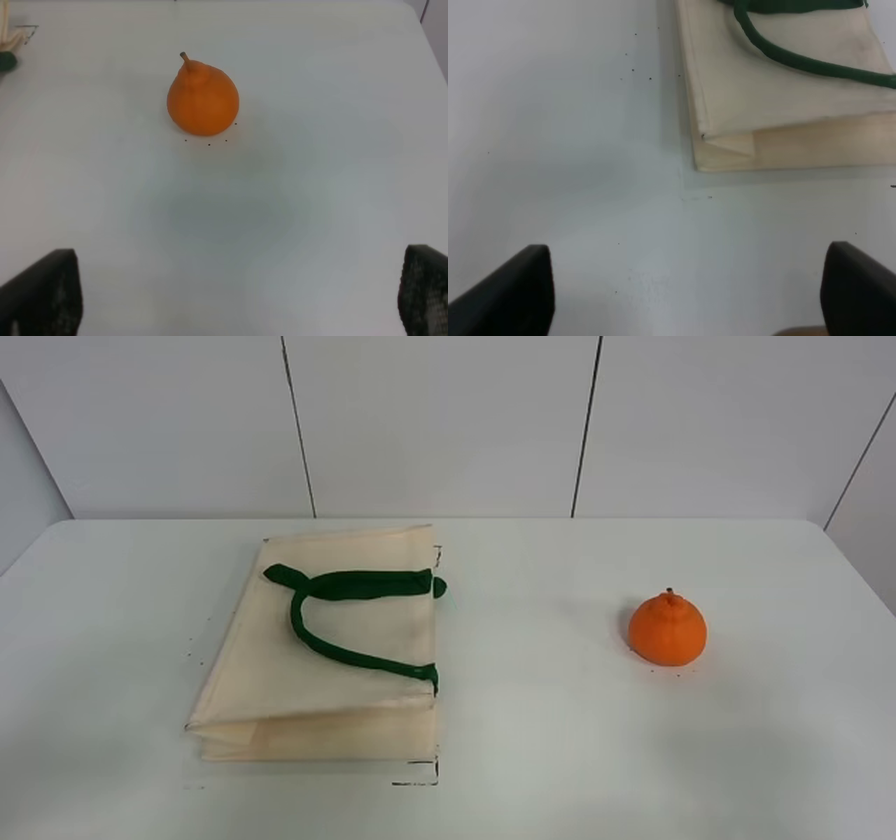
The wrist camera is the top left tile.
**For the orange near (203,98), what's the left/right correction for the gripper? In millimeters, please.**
Compared with the fingertips, the orange near (203,98) sits off to the side by 24 millimeters left.

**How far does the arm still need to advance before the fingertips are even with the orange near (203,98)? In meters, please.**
The fingertips would draw level with the orange near (203,98) after a forward move of 0.348 meters.

